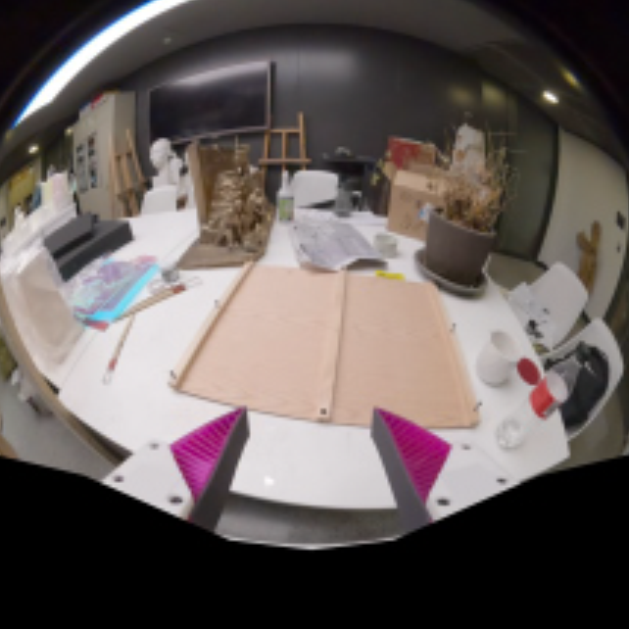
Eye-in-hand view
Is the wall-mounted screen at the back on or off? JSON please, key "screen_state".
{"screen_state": "off"}
How far back from the lens is the spot at column 113, row 418 in inches? Number only.
13.3
whats closer to the camera the easel @ column 277, row 151 or the small white cup @ column 498, row 357
small white cup
The spot at column 263, row 242 is less than 80 in from camera, true? Yes or no?
Yes
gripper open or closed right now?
The gripper is open.
Less than 10 in between the lens and the white table @ column 313, row 445? Yes or no?
No
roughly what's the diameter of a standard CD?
About 12 cm
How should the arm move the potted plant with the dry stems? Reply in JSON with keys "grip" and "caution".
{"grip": "hold the pot, not the stems", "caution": "keep it upright and move slowly so the dry stems don't snap"}
